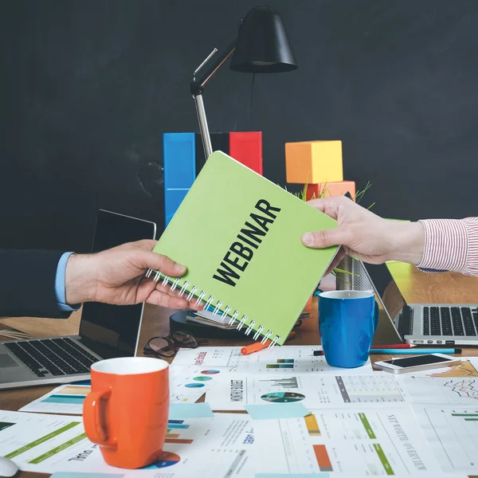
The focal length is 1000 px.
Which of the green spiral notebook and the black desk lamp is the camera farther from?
black desk lamp
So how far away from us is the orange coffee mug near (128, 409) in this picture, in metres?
1.06
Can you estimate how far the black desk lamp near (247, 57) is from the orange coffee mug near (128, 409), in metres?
1.07
